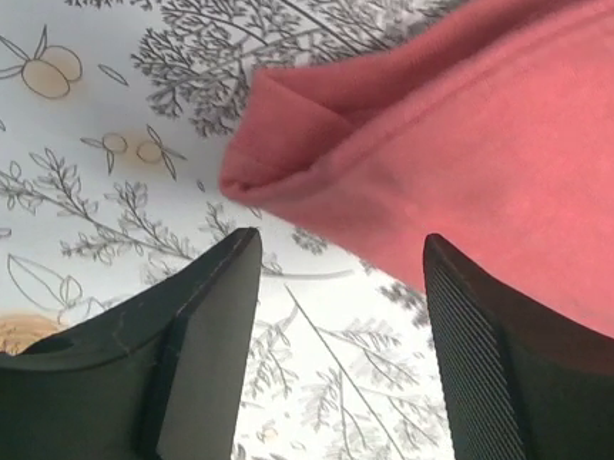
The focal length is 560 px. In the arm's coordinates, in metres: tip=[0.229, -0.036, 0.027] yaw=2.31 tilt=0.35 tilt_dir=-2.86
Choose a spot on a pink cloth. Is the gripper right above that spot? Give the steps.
Pink cloth: at (599, 127)
Where the gripper would land: (331, 220)
Error right in the image ≈ 0.075 m
Error up in the image ≈ 0.023 m
Image right, in the arm's axes = (cos(yaw), sin(yaw)) = (cos(2.31), sin(2.31)) = (-0.674, 0.739)
Image up, in the arm's axes = (-sin(yaw), cos(yaw)) = (-0.739, -0.674)
Move = error right · image right + error up · image up = 0.075 · (-0.674, 0.739) + 0.023 · (-0.739, -0.674) = (-0.068, 0.040) m
Target = tip + move = (0.229, -0.036) + (-0.068, 0.040) = (0.161, 0.004) m
Distance to move = √((-0.068)² + 0.040²) = 0.079 m
Lined up (within 0.02 m)? 0.079 ≥ 0.02, so no
